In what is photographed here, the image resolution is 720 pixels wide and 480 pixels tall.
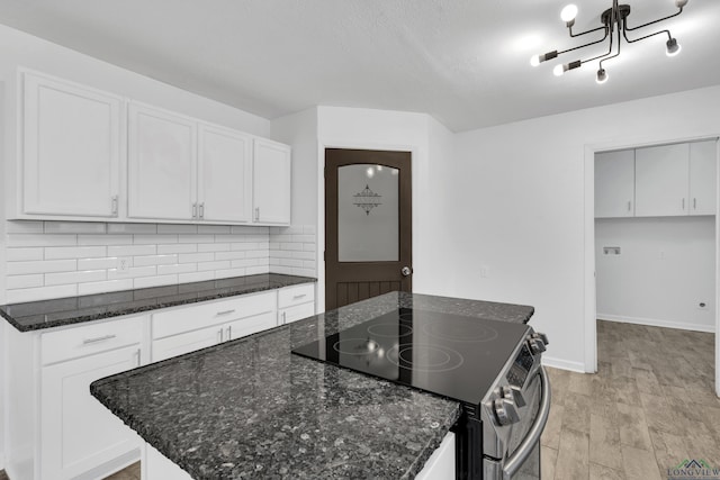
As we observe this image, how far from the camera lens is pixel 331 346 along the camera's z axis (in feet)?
3.57

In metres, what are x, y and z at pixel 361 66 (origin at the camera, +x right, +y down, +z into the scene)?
(0.01, -1.19, 2.37)

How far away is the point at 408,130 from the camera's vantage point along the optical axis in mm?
3238

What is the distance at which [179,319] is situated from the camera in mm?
2061

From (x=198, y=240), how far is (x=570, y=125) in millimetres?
3499

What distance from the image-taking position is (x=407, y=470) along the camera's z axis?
53cm

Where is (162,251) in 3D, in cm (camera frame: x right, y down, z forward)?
(-145, 8, 253)

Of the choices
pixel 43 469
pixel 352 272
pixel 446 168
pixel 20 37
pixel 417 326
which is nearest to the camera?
pixel 417 326

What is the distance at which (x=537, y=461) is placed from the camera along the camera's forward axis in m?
1.19

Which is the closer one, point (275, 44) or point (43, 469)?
point (43, 469)

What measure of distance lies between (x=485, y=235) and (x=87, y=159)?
11.3 feet

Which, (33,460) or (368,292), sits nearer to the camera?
(33,460)

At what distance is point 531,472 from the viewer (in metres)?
1.08

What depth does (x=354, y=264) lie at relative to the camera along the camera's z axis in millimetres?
3156

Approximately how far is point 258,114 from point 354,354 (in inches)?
114

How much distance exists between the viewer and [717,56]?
2238mm

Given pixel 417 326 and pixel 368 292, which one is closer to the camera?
pixel 417 326

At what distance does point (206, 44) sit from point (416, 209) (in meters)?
2.08

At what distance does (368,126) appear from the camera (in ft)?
10.3

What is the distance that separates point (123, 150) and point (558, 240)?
3.60 meters

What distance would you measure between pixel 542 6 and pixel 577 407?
8.66ft

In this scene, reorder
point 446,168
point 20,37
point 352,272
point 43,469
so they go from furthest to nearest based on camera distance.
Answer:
point 446,168 > point 352,272 > point 20,37 > point 43,469

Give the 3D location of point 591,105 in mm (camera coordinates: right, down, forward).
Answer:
(2067, -1207, 3078)
